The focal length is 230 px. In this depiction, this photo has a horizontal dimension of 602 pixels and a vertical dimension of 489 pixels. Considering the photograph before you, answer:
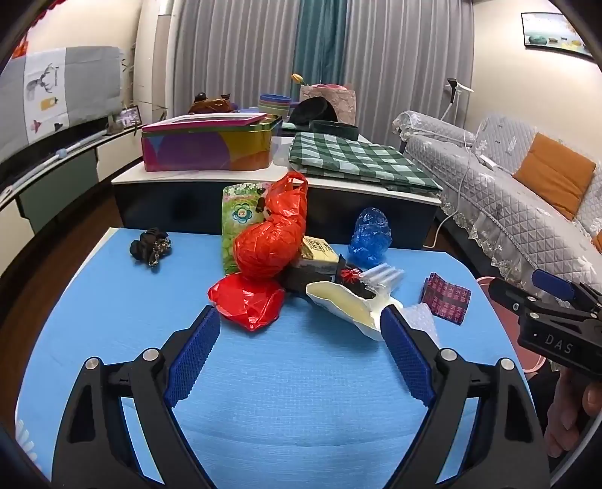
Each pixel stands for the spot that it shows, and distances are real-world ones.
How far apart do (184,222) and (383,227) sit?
12.41 inches

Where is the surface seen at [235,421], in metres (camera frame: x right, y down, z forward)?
(-0.057, 0.152, 0.152)

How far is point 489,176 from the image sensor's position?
698 mm

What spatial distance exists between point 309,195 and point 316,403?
0.262m

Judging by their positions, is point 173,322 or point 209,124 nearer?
point 173,322

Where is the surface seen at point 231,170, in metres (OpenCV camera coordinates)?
(-0.109, -0.118, 0.340)

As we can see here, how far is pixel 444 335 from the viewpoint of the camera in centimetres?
23.7

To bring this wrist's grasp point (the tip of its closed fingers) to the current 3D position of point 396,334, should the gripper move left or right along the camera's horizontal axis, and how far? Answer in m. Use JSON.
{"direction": "right", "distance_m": 0.040}

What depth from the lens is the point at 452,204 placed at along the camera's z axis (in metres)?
0.929

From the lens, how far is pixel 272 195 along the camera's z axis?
260mm

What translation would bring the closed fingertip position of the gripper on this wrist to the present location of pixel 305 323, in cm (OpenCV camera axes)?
(0.5, 5.2, 11.8)

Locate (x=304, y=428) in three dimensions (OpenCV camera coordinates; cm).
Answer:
(0.3, 15.7, 15.3)

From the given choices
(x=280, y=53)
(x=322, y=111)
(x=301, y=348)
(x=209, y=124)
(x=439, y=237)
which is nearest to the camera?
(x=301, y=348)

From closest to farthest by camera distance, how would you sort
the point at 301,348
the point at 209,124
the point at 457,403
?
the point at 457,403, the point at 301,348, the point at 209,124

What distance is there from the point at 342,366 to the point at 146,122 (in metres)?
1.939

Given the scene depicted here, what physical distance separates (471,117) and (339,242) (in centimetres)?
234.4

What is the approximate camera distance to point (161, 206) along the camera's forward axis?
335 millimetres

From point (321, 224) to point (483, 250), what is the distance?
2.520ft

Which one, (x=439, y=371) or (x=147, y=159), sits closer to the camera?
(x=439, y=371)

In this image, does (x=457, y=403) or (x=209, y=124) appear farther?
(x=209, y=124)

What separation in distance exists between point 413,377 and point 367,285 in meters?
0.195

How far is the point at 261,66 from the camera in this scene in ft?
5.039

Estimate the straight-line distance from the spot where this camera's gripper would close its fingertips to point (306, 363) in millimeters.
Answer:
114

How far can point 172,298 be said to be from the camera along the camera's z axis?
0.252 meters

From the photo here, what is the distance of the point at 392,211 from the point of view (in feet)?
1.108

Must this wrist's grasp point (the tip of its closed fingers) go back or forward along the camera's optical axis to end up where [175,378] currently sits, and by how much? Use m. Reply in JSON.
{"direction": "back", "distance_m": 0.072}

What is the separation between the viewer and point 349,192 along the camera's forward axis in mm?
322
